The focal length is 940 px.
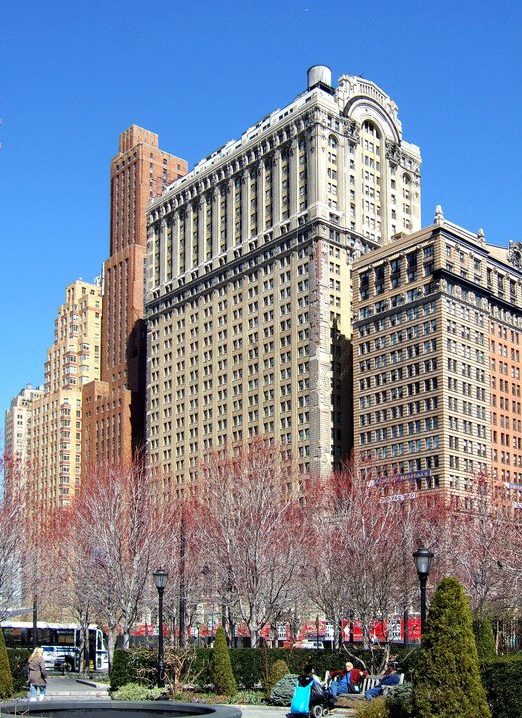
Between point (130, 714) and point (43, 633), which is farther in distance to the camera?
point (43, 633)

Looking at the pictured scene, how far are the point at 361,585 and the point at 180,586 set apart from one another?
19.2 metres

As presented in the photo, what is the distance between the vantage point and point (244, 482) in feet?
195

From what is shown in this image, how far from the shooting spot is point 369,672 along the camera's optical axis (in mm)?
42969

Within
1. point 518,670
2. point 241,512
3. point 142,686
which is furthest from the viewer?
point 241,512

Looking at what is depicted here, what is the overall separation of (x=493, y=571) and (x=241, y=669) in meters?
26.0

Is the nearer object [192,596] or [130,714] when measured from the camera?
[130,714]

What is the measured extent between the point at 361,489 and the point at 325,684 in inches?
1439

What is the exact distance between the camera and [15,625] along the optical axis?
74.9m

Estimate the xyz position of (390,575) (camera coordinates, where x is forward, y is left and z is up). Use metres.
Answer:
(50.06, -6.88, -11.51)

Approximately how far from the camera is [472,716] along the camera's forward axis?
2012 centimetres

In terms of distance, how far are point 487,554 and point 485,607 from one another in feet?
12.9

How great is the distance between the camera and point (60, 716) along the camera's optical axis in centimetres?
2366

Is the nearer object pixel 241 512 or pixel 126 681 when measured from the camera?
pixel 126 681

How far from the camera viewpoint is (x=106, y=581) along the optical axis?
54.9m

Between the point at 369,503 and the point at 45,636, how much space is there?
28593 mm

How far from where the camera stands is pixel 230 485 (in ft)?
208

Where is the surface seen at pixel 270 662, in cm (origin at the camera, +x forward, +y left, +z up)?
(3919, -41, -1262)

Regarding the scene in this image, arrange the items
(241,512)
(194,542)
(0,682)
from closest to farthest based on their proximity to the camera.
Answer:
(0,682) < (241,512) < (194,542)

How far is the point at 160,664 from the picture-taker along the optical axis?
35.0 m

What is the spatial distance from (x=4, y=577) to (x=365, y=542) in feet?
77.7

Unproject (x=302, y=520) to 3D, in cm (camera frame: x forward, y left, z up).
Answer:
(6938, -308, -1185)

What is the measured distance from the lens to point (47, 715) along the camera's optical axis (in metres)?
23.3
